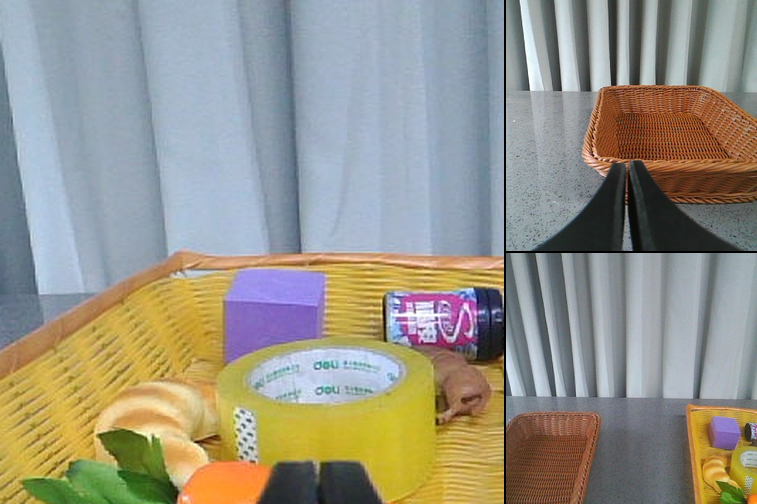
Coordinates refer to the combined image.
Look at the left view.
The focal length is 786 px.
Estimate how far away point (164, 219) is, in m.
0.775
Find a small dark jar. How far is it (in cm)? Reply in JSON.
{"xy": [445, 322], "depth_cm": 51.1}
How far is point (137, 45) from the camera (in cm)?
72.1
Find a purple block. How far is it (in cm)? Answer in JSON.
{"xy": [275, 311], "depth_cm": 48.2}
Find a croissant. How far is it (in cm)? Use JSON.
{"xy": [155, 416], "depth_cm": 38.0}
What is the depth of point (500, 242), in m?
0.745
